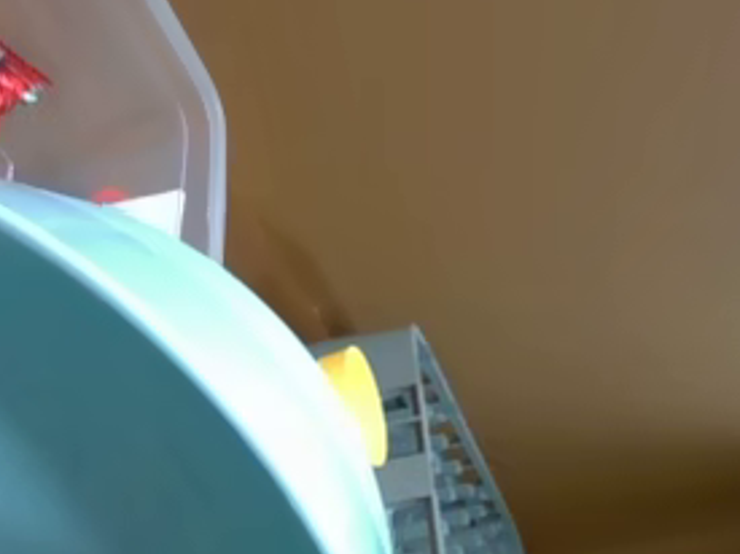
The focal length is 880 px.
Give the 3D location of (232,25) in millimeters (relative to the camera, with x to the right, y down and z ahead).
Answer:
(-93, -171, 608)

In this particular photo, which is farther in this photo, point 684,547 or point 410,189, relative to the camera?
point 684,547

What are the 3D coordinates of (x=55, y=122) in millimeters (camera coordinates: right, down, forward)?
(-132, -65, 375)

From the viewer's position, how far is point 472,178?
28.84 inches

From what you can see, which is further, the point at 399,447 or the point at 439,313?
the point at 439,313

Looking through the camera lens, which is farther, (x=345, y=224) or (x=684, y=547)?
(x=684, y=547)

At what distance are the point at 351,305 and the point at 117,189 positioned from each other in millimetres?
477

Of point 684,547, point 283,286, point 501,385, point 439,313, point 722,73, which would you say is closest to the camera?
point 722,73

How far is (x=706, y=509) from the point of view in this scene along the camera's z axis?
3.842 feet

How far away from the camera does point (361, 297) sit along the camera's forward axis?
0.828 meters

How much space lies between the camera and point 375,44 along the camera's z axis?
630mm

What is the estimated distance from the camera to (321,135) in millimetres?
685

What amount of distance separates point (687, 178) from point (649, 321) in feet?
0.618

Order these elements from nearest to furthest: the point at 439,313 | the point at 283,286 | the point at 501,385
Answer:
1. the point at 283,286
2. the point at 439,313
3. the point at 501,385

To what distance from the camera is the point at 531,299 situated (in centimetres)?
85.1

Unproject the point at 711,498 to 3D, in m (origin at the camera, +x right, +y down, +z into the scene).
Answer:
(0.465, 0.302, 1.157)

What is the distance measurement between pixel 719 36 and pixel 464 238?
266 millimetres

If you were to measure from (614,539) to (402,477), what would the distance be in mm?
699

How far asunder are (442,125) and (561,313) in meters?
0.272

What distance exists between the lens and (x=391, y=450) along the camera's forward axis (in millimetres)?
643

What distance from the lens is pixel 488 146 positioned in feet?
2.322

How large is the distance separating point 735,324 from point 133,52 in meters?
0.731

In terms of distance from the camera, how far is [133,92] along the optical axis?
370 millimetres
